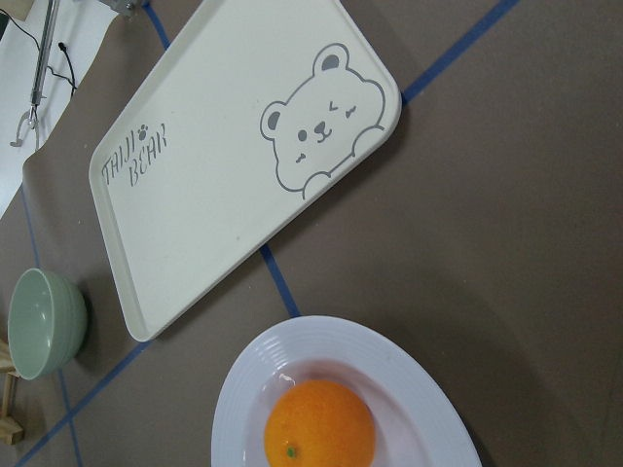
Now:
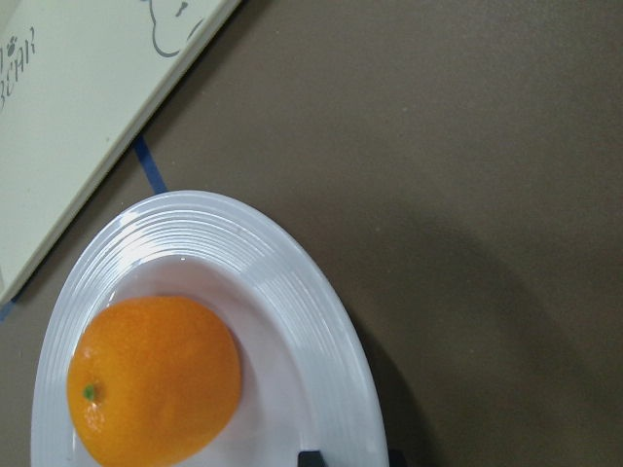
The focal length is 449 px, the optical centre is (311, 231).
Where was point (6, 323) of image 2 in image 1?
[146, 352]
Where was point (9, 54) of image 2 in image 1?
[140, 139]
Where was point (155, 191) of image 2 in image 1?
[277, 286]
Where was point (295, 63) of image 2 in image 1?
[388, 225]
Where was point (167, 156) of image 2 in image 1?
[287, 262]
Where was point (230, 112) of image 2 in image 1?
[337, 244]
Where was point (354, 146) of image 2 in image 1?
[429, 294]
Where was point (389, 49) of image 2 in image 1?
[456, 236]
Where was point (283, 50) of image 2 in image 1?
[380, 212]
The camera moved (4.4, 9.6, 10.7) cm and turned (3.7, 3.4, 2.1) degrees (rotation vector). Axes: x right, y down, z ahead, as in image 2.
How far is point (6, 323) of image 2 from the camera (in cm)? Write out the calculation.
Same point in image 1: (146, 352)
Lens distortion: small
With the camera's turn undone = (146, 352) rotated by (-3.7, -3.4, -2.1) degrees = (117, 394)
Shift in x = 117 - 6 = 111 px
Pixels from centre = 117 - 311 = -194 px
Depth = (focal length × move right - pixels from centre × move ahead) / shift = (449 × 4.4 - (-194) × 10.7) / 111 = (1975.6 - (-2075.8)) / 111 = 4051.4 / 111 = 36.5 cm
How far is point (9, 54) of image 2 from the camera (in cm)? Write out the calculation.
Same point in image 1: (140, 139)
Lens distortion: small
With the camera's turn undone = (140, 139) rotated by (-3.7, -3.4, -2.1) degrees = (108, 174)
Shift in y = 174 - 54 = 120 px
Pixels from centre = 174 - 231 = -57 px
Depth = (focal length × move down - pixels from centre × move ahead) / shift = (449 × 9.6 - (-57) × 10.7) / 120 = (4310.4 - (-609.9)) / 120 = 4920.3 / 120 = 41.0 cm
